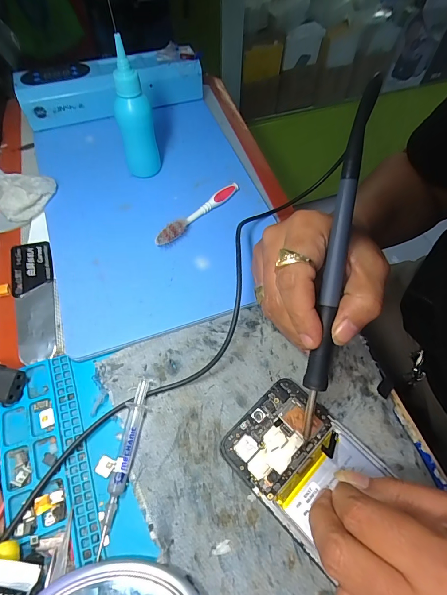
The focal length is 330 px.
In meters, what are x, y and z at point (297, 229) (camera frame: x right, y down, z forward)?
(0.047, -0.044, 0.213)

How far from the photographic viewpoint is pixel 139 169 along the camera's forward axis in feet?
1.137

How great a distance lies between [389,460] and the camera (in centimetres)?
22.9

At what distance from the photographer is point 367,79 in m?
1.056

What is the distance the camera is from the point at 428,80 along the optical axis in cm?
113.5

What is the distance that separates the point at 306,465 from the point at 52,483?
16.6 cm

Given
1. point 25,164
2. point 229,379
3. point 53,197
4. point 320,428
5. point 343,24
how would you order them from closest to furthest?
1. point 320,428
2. point 229,379
3. point 53,197
4. point 25,164
5. point 343,24

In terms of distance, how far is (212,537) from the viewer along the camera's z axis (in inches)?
8.12

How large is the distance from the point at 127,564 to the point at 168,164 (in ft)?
1.151

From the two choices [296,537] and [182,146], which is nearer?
[296,537]

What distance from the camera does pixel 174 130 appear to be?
402 mm

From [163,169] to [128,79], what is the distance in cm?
9.9

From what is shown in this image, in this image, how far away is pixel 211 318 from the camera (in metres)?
0.275

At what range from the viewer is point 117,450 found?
0.227 meters

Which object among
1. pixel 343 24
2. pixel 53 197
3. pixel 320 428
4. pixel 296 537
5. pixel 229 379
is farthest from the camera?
pixel 343 24

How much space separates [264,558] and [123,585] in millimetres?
83

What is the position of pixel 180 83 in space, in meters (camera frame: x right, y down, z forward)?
(-0.052, -0.260, 0.405)

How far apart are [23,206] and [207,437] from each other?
0.886ft

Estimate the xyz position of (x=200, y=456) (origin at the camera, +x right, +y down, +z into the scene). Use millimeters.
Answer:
(-16, 110, 230)

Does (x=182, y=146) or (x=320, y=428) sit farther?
(x=182, y=146)

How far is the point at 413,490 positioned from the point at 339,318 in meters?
0.101

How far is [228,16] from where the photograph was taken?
2.573 ft

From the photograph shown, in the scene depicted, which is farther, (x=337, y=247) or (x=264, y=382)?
(x=264, y=382)
